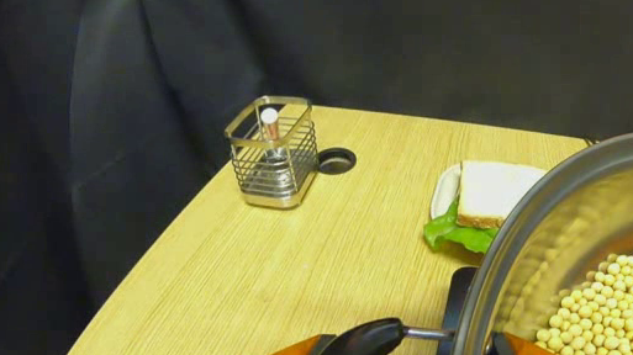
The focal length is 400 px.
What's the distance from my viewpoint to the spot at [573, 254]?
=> Approx. 17.1 cm.
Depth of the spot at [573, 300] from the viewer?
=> Approx. 16.4 cm.
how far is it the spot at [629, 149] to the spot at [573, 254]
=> Approx. 7.0 cm.
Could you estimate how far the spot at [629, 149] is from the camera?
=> Approx. 14.5 cm.
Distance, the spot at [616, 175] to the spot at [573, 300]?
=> Approx. 7.8 cm.
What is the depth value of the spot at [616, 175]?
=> Approx. 14.9 cm.
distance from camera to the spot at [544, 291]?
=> Approx. 16.6 cm.
